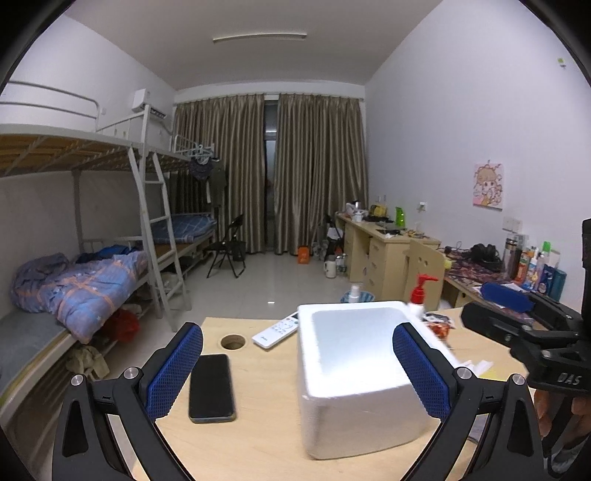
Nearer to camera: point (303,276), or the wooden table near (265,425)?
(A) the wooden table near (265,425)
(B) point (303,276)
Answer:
A
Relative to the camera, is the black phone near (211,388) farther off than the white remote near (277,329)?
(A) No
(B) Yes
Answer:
A
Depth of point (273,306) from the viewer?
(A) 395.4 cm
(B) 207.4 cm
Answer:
B
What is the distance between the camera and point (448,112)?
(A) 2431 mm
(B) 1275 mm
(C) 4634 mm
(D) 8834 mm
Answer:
B
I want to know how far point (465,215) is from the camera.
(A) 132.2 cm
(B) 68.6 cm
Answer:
A
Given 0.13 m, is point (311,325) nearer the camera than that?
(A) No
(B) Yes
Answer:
A
